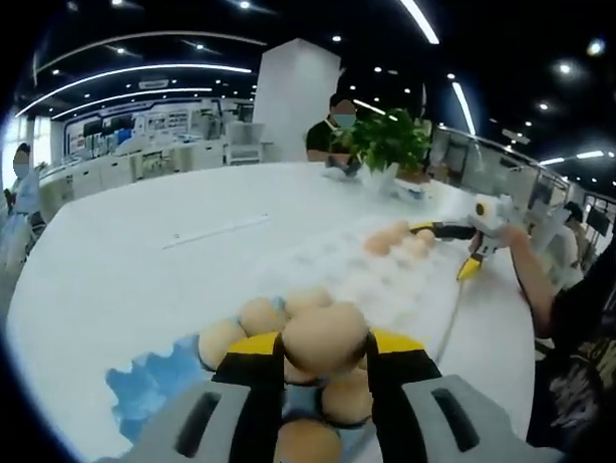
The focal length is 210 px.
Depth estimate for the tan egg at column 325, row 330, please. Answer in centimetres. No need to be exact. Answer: Close to 9 cm.
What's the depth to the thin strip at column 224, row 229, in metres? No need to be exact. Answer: Estimated at 0.40 m.
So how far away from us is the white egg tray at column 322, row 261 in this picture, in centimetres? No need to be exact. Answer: About 28 cm from the camera.
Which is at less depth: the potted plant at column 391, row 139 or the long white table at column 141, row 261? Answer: The long white table, it seems.
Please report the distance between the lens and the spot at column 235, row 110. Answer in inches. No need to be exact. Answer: The depth is 174 in.
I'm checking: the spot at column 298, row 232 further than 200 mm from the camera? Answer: Yes
